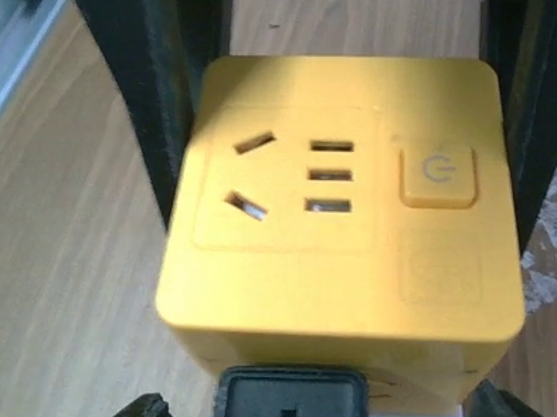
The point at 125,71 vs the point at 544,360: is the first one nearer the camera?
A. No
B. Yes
B
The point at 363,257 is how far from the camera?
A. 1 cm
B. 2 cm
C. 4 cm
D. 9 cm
D
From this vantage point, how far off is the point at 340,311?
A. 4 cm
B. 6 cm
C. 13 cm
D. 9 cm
D
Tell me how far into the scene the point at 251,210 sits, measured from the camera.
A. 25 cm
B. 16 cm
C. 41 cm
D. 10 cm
D
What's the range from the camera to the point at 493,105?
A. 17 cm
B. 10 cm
B
